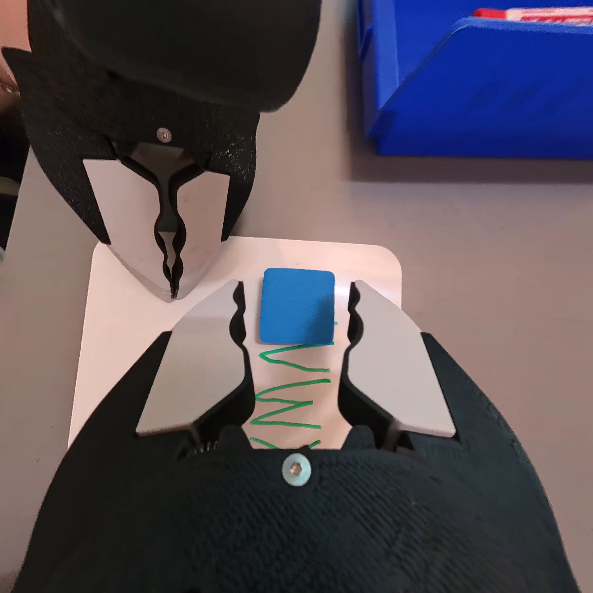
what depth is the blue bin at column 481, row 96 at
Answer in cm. About 13.9 cm
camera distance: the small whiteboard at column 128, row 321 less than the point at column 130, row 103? No
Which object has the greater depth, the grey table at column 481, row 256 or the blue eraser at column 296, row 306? The grey table
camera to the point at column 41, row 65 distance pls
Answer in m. About 0.083 m
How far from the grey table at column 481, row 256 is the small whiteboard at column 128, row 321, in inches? About 10.9 in
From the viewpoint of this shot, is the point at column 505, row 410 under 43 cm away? Yes
